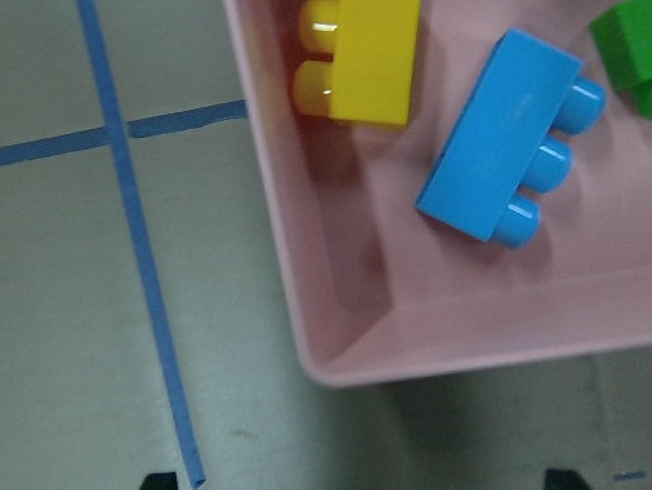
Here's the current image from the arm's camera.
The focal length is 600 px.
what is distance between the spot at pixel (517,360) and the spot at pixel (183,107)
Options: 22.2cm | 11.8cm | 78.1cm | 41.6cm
22.2cm
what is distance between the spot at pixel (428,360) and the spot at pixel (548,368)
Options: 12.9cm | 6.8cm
12.9cm
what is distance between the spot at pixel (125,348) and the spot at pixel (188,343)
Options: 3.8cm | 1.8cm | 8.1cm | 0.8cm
3.8cm
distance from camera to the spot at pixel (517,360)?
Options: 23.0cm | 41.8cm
23.0cm
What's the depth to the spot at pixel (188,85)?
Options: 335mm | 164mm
335mm
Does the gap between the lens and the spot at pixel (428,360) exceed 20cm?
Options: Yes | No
Yes
